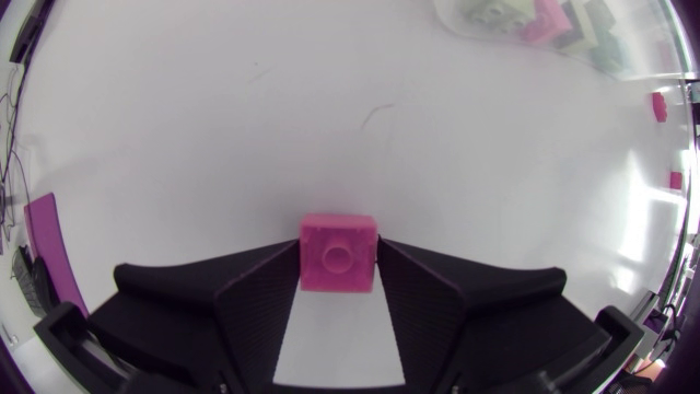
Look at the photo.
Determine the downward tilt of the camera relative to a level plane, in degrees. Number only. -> 82
